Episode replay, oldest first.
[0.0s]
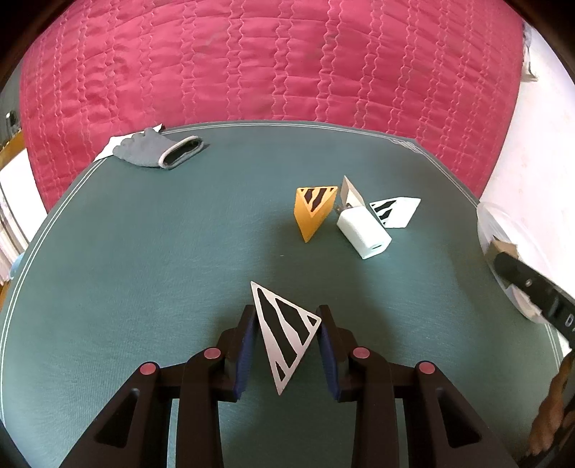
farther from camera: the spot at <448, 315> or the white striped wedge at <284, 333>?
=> The spot at <448, 315>
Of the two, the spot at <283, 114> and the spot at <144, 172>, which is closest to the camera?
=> The spot at <144, 172>
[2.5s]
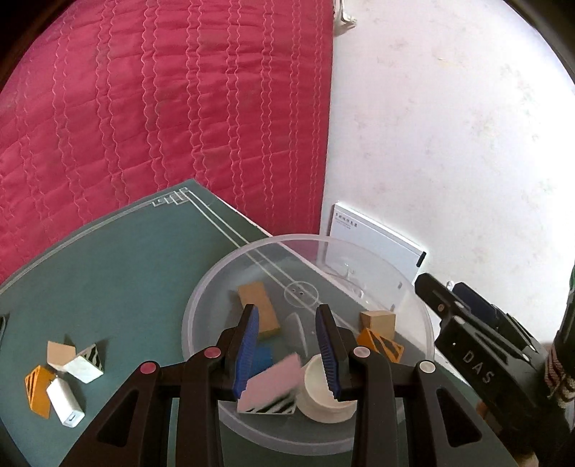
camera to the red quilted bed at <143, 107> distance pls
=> Roughly 30.0 cm
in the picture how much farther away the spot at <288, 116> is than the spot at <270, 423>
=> Roughly 41.9 cm
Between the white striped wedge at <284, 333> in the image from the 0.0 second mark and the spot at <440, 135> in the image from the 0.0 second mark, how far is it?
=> Roughly 69.1 cm
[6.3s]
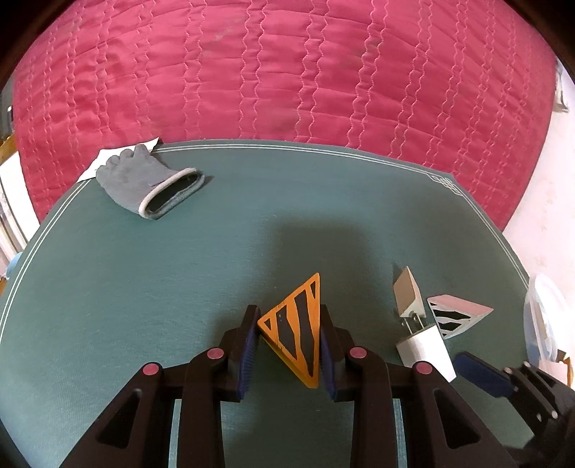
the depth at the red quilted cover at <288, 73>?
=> Roughly 27.1 cm
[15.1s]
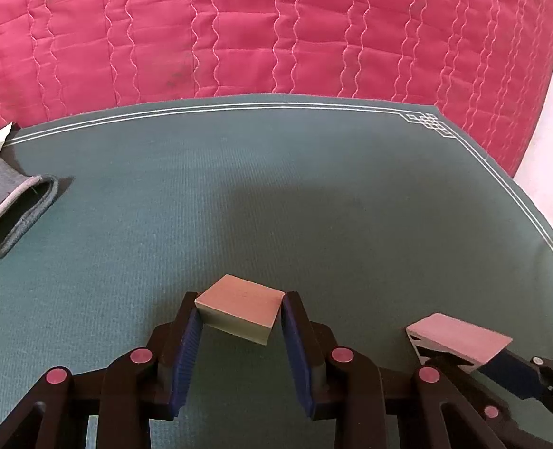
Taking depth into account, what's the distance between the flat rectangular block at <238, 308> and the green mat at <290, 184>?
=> Roughly 13.4 cm
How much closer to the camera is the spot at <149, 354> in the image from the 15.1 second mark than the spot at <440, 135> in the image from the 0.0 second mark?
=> 39.6 cm
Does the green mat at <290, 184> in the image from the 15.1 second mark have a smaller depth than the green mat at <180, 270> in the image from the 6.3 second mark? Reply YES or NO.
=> NO
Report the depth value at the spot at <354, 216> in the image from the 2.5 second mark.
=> Roughly 79.6 cm
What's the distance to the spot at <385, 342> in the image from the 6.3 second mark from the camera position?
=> Roughly 13.3 cm
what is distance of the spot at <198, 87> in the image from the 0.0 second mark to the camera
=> Roughly 33.9 cm
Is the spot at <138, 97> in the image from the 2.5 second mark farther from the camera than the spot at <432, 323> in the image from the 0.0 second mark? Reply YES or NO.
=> YES
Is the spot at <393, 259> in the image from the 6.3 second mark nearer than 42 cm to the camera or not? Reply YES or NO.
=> YES
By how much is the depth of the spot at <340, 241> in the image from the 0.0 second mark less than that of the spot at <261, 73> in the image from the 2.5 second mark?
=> 22.7 cm
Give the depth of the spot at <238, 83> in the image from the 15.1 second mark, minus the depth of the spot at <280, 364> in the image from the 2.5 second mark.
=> 17.1 cm
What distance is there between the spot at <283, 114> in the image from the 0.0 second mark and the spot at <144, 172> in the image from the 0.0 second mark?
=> Roughly 31.6 cm
